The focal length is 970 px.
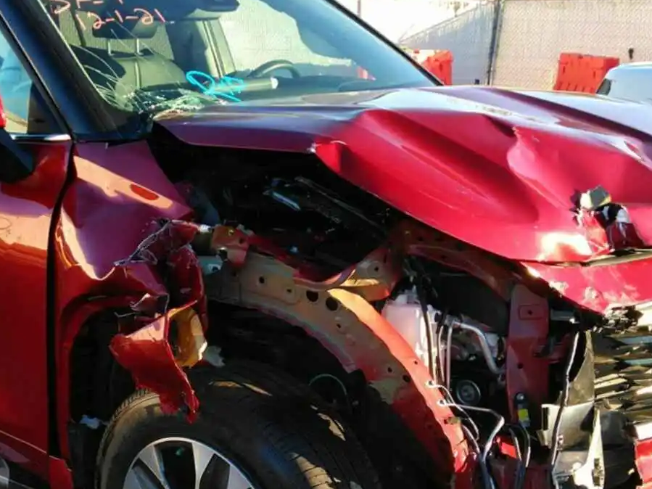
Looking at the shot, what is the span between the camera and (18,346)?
2841 mm

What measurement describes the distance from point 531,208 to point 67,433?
150cm

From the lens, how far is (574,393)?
7.65 feet

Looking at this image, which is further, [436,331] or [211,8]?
[211,8]

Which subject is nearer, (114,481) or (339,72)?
(114,481)

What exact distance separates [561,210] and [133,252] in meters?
1.09

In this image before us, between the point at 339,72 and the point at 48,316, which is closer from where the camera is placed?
the point at 48,316

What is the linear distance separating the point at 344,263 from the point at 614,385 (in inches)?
29.0

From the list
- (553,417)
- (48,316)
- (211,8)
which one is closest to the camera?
(553,417)

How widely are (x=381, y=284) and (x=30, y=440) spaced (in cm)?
127

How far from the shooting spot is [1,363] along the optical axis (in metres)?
2.91

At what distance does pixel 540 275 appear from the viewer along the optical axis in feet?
7.62

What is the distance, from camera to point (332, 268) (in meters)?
2.49

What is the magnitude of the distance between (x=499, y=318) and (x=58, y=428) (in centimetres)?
135

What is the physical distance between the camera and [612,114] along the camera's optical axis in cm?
320

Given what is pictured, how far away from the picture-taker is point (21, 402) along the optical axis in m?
2.90

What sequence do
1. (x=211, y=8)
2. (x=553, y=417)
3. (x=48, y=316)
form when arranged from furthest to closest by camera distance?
(x=211, y=8)
(x=48, y=316)
(x=553, y=417)

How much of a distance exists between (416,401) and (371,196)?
1.84 ft

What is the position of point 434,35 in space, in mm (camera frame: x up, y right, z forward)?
(4171, 2142, 20019)

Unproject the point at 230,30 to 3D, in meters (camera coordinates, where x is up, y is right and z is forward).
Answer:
(0.77, -0.35, 3.56)

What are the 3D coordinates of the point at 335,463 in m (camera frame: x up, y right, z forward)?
(-0.53, 0.02, 2.37)

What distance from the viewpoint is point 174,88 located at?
10.2ft

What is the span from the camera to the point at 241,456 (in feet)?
7.85
